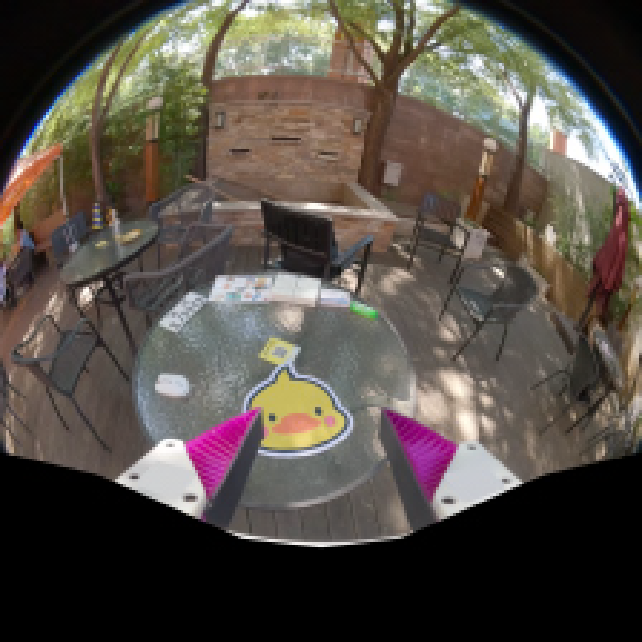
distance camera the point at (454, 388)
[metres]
Around 1.535 m.
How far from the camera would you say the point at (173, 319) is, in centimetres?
Somewhere near 68.5 cm.
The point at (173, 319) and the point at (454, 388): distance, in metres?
Roughly 1.699 m in a straight line.
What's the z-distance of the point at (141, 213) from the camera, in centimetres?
Roughly 335.2 cm.
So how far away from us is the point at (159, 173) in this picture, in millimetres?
Roughly 2564 mm.
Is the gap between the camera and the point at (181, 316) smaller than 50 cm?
No
